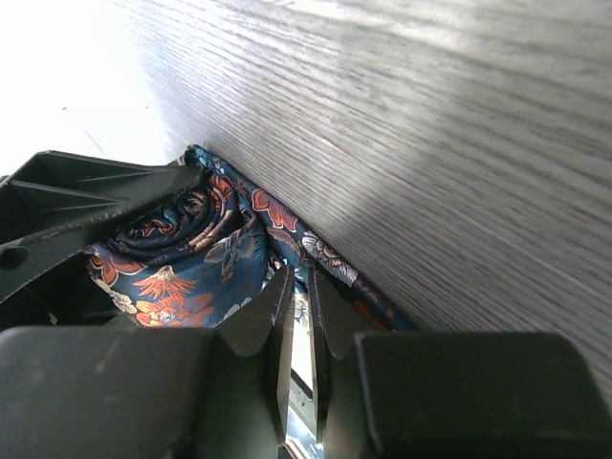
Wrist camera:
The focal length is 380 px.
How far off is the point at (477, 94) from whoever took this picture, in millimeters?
61 mm.

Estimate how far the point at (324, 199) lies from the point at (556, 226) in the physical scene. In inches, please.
2.7 in.

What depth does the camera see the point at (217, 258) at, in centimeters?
14.5 cm.

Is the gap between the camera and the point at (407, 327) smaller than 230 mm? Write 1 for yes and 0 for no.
1

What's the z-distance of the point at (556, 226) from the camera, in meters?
0.062 m.

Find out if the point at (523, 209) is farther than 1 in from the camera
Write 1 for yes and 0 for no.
1

